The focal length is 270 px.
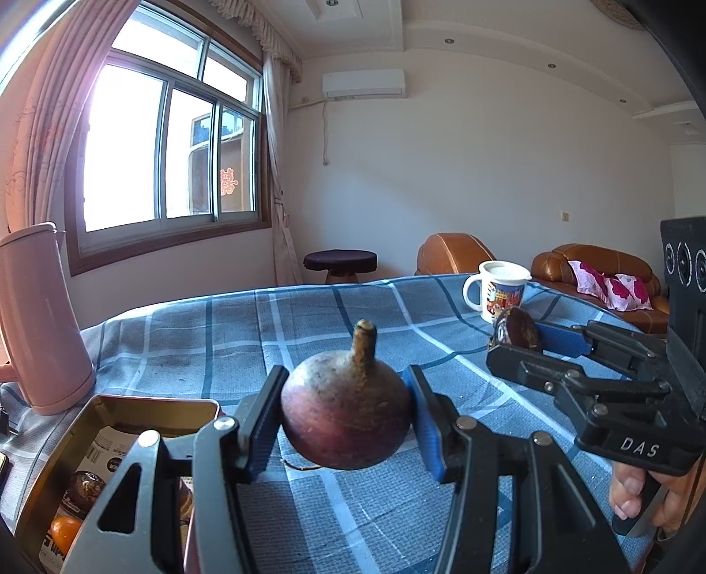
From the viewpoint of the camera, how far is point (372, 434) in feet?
0.26

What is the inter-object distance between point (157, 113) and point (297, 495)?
5.704 feet

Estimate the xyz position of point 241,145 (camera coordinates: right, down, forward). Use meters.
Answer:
(-0.880, -1.323, 1.891)

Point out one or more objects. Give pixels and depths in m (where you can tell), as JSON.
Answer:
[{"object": "open metal tin", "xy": [145, 404], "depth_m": 0.178}, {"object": "dark round fruit", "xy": [86, 486]}, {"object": "stubby stem", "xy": [364, 346], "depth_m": 0.087}, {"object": "pink kettle", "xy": [39, 322]}]

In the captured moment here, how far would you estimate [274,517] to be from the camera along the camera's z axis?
0.14m

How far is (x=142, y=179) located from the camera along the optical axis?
3.263 feet

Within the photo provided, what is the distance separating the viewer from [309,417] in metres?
0.08

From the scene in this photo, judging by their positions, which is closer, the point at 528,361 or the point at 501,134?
the point at 528,361

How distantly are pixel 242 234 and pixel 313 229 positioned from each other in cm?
83.8

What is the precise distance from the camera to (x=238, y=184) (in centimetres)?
196.8

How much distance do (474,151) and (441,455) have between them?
272.8 cm

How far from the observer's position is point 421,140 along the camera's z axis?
210.8cm

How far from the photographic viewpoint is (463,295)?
1.615ft

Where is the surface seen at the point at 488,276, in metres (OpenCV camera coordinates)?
(0.244, -0.043, 0.414)

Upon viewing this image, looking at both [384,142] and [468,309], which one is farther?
[384,142]

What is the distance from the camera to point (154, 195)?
3.609ft

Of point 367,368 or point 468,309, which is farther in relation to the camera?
point 468,309

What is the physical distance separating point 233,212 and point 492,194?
7.508 feet
